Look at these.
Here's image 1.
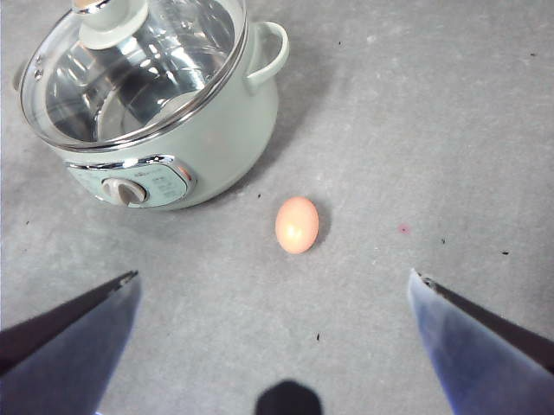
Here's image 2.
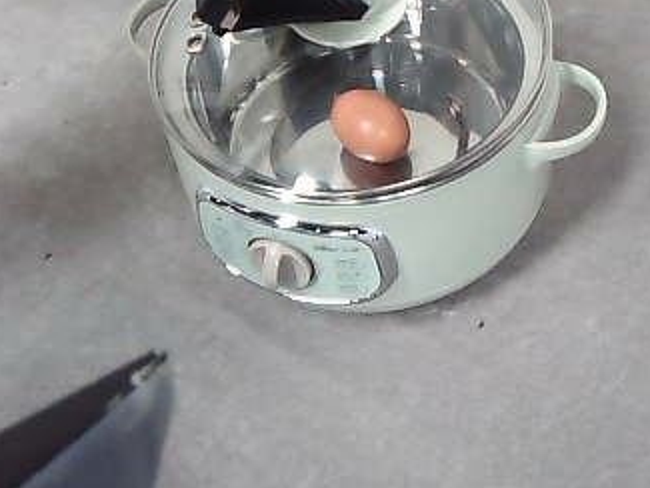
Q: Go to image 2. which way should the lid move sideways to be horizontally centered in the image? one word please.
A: left
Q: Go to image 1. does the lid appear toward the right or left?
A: left
